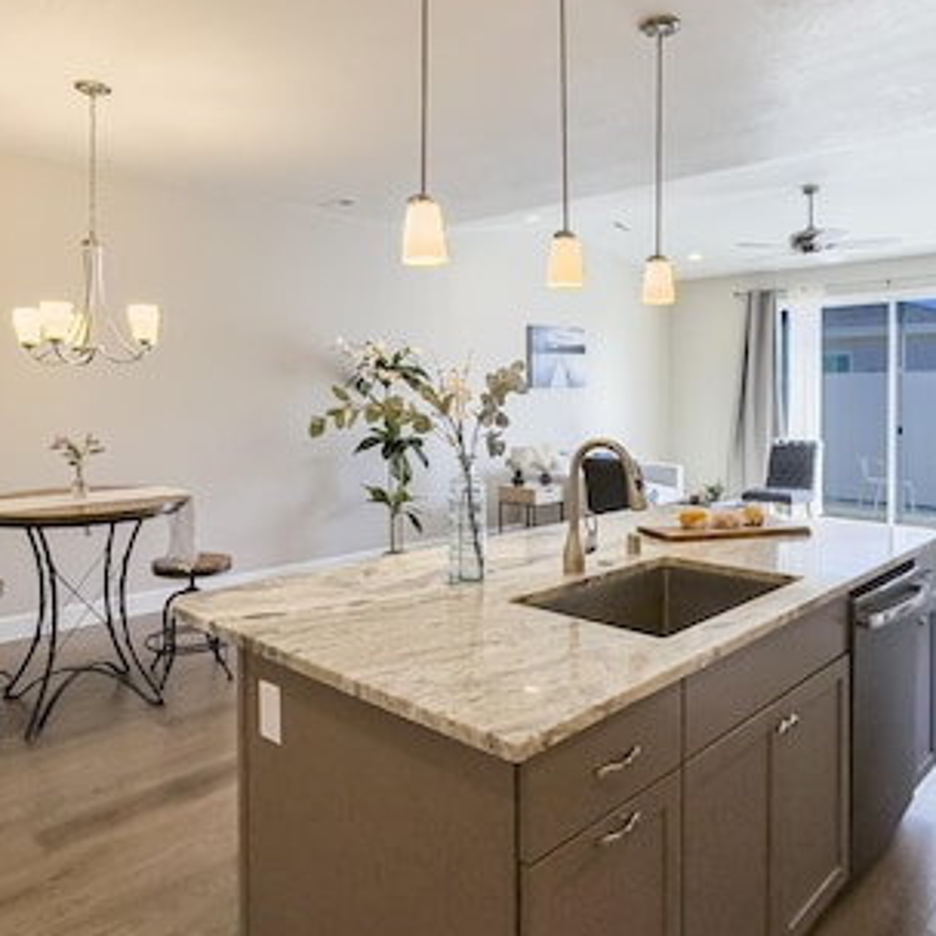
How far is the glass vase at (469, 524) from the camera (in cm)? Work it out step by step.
Opposite edges: (468, 463), (466, 584)
Real size ≈ 31.3 cm
Apparent size = √((468 - 466)² + (584 - 463)²) = 121 px
Focal length ≈ 810 px
Depth = focal length · real size / apparent size = 810 · 31.3 / 121 = 209.5 cm
